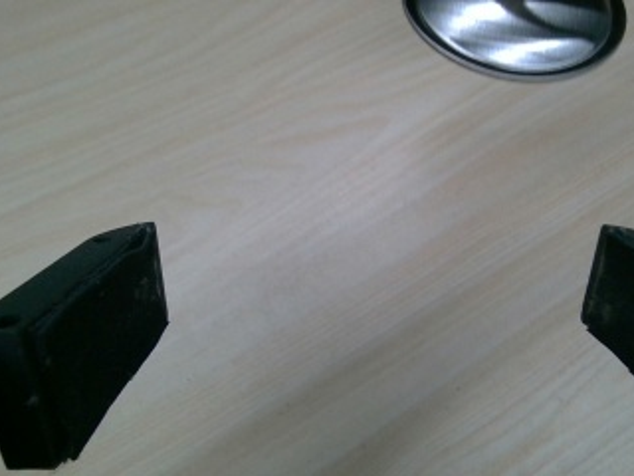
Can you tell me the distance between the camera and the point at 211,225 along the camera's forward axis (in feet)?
0.736

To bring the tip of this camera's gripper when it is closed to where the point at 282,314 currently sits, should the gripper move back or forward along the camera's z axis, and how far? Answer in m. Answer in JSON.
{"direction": "forward", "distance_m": 0.092}

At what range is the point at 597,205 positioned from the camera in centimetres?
21.9

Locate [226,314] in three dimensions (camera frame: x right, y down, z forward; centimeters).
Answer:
(-4.2, 3.6, 20.4)

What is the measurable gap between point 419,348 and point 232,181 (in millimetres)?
129

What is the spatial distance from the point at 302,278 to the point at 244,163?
0.245ft

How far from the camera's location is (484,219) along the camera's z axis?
8.60 inches

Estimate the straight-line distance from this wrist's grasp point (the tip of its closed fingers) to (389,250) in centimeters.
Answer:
10.5

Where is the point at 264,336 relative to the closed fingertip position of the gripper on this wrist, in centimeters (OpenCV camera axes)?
(-4.1, 4.3, 8.8)

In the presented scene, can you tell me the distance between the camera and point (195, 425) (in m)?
0.184

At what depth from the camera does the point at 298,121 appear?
25.0cm

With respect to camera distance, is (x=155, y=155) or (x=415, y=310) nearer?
(x=415, y=310)

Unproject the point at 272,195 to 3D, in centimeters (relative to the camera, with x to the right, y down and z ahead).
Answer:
(-2.3, -2.2, 23.0)

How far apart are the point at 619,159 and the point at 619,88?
0.054 metres

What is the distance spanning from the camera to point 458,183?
0.749 ft

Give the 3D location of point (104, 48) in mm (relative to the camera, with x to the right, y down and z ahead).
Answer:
(-134, -119, 279)

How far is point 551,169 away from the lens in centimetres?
22.9

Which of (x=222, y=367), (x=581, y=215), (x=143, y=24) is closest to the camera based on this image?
(x=222, y=367)

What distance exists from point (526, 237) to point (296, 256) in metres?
0.117

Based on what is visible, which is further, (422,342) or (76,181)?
(76,181)

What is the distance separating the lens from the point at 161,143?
24.6 centimetres

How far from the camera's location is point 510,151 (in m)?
0.235

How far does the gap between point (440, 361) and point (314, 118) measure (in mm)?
150

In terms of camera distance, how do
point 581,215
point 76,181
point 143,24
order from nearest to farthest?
point 581,215
point 76,181
point 143,24

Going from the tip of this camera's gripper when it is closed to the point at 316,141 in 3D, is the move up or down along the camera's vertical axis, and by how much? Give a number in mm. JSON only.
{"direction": "up", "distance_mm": 56}

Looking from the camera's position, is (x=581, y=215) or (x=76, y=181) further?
(x=76, y=181)

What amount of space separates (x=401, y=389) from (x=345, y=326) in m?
0.037
